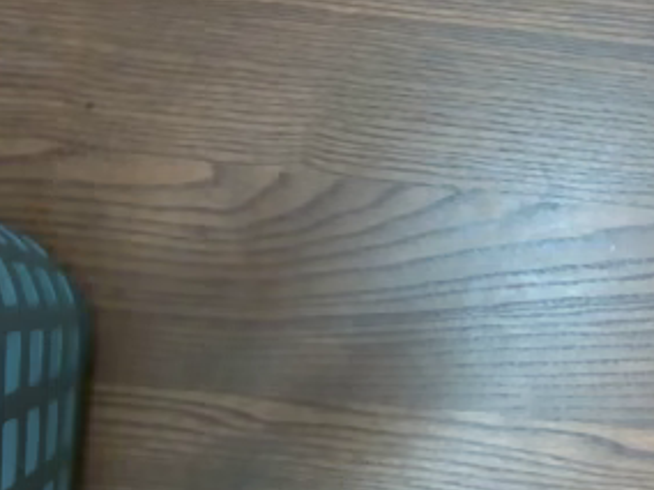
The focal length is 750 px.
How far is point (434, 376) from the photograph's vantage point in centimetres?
40.0

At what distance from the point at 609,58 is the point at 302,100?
169 millimetres

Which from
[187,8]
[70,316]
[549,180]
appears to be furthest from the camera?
[187,8]

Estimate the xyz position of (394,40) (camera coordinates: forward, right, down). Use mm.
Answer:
(413, 38, -111)

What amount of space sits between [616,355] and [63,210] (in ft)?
1.017

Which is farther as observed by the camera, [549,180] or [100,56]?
[100,56]

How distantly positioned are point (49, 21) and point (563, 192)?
0.960ft

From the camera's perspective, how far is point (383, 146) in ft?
1.345

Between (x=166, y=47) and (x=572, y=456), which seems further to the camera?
(x=166, y=47)

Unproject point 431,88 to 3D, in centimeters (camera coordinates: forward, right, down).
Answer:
(40.9, 5.8, -8.5)

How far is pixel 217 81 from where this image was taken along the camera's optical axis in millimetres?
422

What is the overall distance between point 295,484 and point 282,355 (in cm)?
7.0

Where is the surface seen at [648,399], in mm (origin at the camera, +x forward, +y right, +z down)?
(387, 176, 85)

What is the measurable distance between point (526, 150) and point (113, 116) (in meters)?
0.224

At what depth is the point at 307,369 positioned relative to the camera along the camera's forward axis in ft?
1.338

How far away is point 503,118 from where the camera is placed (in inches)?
15.90

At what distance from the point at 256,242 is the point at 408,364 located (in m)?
0.105

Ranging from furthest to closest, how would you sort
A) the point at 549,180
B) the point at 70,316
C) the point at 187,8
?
the point at 187,8, the point at 549,180, the point at 70,316

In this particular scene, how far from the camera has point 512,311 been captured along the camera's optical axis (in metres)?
0.398

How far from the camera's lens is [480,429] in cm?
39.6

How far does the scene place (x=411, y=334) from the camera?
40.3 centimetres

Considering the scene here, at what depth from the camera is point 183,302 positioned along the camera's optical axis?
417mm

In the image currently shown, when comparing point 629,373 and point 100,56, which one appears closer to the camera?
point 629,373
